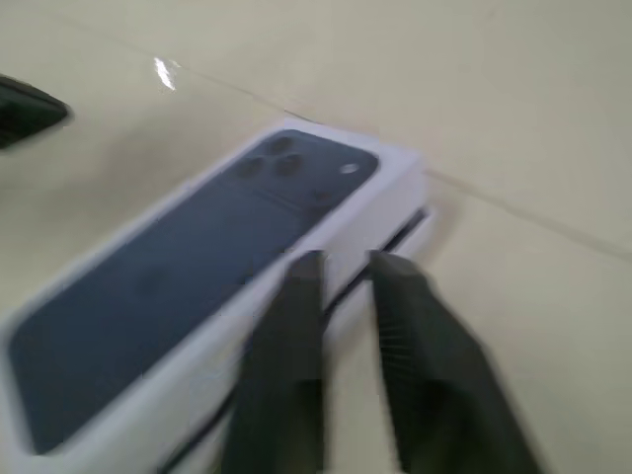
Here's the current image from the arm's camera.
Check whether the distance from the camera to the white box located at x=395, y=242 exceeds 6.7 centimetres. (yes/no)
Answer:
yes
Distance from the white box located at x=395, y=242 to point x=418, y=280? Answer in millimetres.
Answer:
60 millimetres
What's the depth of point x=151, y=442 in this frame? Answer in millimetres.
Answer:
106 millimetres
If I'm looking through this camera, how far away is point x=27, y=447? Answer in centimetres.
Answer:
9.9 centimetres
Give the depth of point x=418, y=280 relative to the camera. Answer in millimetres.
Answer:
79 millimetres
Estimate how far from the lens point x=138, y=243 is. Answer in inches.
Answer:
5.8 inches
